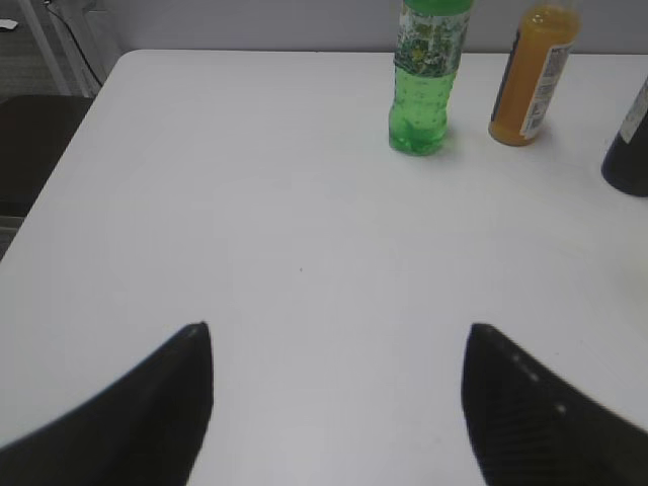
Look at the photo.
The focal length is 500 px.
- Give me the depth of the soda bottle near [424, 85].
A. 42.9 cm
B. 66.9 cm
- A. 42.9 cm
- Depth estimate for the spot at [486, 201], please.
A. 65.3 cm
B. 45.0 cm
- B. 45.0 cm
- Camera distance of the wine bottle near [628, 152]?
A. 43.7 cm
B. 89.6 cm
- A. 43.7 cm
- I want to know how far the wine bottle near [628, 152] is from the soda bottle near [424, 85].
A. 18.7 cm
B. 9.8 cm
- A. 18.7 cm
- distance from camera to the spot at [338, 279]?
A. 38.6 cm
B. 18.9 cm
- A. 38.6 cm
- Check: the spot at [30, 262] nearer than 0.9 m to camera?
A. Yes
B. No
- A. Yes
